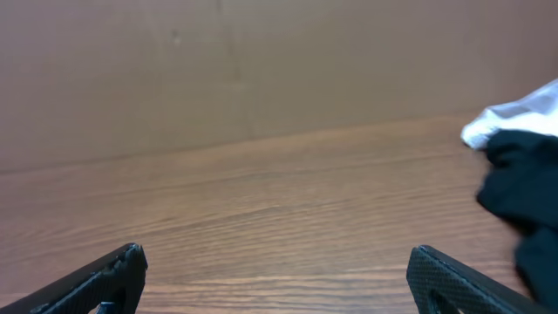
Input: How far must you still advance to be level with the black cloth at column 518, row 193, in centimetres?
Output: About 19.9 centimetres
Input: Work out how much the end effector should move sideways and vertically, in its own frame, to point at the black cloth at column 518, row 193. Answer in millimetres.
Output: Right 270 millimetres, down 97 millimetres
